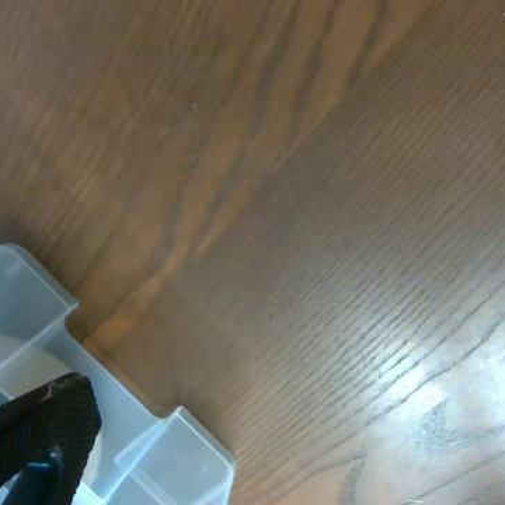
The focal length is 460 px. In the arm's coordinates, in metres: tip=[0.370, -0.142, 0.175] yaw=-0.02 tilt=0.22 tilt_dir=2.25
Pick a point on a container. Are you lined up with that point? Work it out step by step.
Container: pixel (4, 309)
Spot straight below the gripper: (352, 229)
Offset right in the picture ≈ -0.242 m
Offset up in the picture ≈ -0.066 m
Picture right, in the arm's axes = (cos(yaw), sin(yaw)) = (cos(-0.02), sin(-0.02)) = (1.000, -0.020)
Picture up, in the arm's axes = (-sin(yaw), cos(yaw)) = (0.020, 1.000)
Move = offset right × picture right + offset up × picture up = -0.242 × (1.000, -0.020) + (-0.066) × (0.020, 1.000) = (-0.243, -0.061) m
New position = tip + move = (0.370, -0.142) + (-0.243, -0.061) = (0.127, -0.203) m
Length of the move = √((-0.243)² + (-0.061)²) = 0.251 m
Lined up (within 0.02 m)? 0.251 ≥ 0.02, so no
